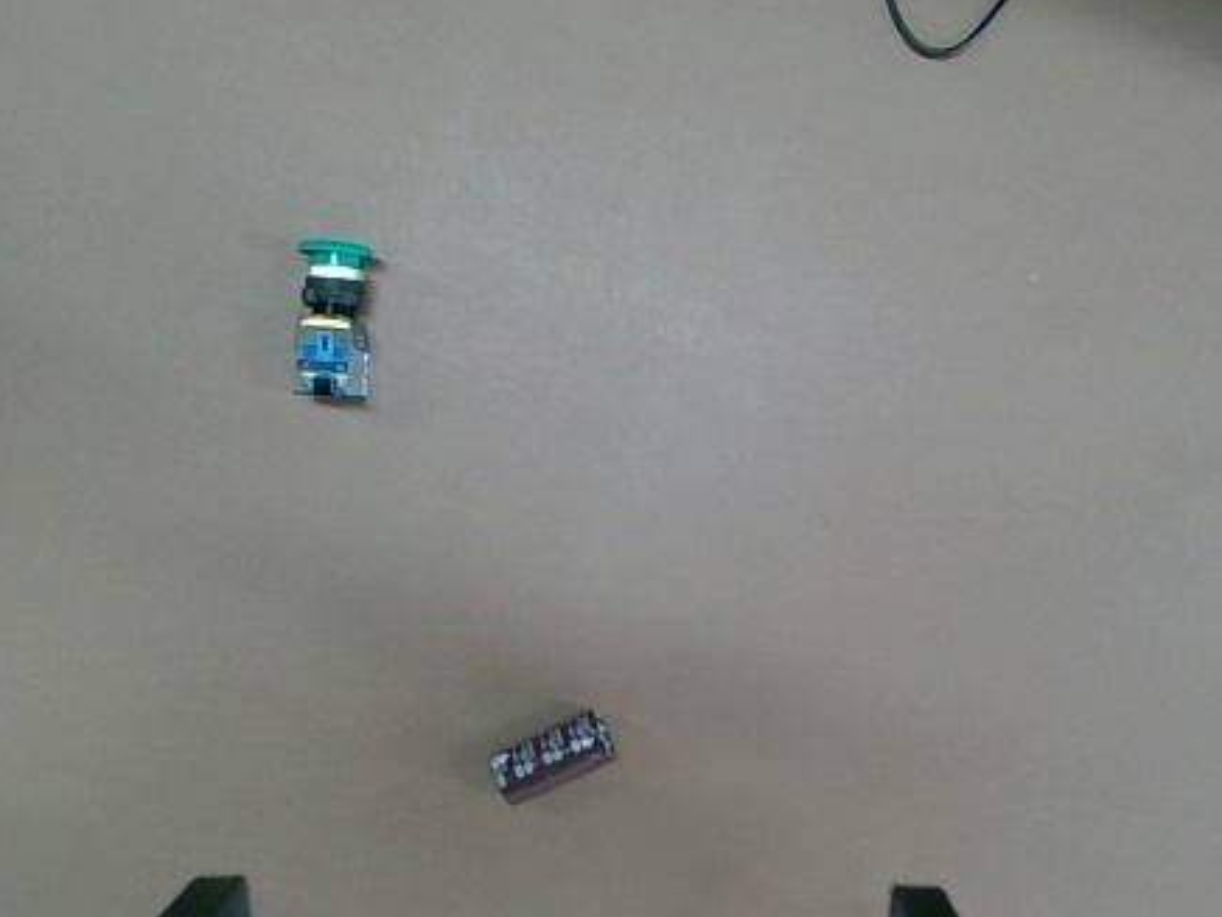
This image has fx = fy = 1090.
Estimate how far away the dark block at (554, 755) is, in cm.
58.0
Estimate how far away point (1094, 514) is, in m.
0.601
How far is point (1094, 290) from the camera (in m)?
0.591
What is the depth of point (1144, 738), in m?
0.613
